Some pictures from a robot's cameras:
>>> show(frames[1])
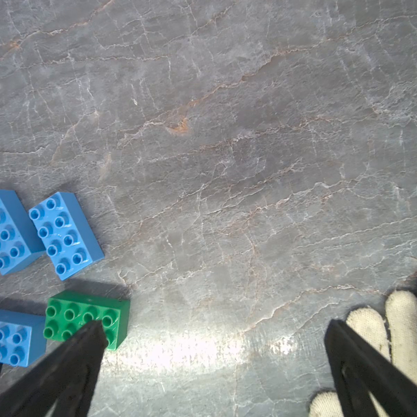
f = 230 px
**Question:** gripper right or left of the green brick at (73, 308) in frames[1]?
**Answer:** right

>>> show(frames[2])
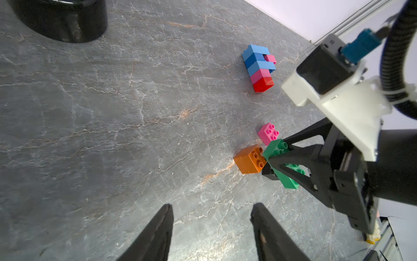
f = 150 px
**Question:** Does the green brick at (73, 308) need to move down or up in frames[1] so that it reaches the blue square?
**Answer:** up

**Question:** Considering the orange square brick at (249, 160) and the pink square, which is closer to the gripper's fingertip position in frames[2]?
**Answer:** the orange square brick

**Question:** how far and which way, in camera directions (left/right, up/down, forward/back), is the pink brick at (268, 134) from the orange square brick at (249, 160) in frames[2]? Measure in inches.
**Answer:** right 2.2 in, up 1.4 in, forward 2.7 in

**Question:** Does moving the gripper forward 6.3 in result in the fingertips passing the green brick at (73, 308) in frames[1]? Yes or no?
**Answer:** yes

